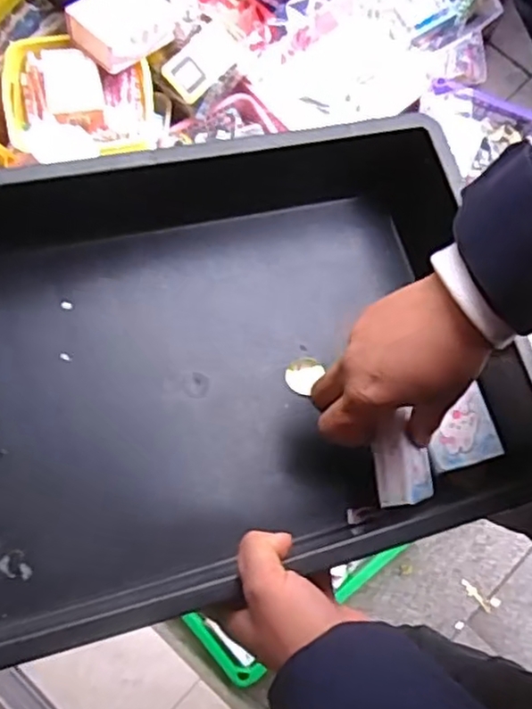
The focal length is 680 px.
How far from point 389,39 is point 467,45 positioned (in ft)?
0.470

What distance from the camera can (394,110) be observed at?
1.303m

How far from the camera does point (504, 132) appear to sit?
1227mm

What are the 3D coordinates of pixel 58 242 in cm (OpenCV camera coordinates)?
(-15.3, -8.1, 50.3)

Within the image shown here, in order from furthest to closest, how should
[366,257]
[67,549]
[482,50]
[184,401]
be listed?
[482,50], [366,257], [184,401], [67,549]

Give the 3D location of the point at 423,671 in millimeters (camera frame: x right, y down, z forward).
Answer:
(80, 163, 338)

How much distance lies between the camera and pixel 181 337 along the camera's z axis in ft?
1.632

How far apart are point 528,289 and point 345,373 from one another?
0.113m

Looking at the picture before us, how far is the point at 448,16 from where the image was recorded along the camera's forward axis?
4.315 feet

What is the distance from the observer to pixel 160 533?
0.443m

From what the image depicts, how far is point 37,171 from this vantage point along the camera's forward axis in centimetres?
43.7

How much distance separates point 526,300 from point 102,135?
905 millimetres

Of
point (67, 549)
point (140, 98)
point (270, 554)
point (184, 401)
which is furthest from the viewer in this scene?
point (140, 98)

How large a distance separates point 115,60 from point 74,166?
0.754 m

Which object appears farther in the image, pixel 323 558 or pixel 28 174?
pixel 28 174

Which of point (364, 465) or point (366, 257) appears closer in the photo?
point (364, 465)

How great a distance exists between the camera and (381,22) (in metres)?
1.304

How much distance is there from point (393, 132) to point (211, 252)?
0.518 feet

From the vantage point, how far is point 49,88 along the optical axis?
115.4 cm

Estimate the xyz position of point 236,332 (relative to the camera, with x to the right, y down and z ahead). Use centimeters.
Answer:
(-2.3, -1.5, 51.0)

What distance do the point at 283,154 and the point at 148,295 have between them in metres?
0.139

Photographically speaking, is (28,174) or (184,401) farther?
(184,401)

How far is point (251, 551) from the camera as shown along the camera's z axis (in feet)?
1.211
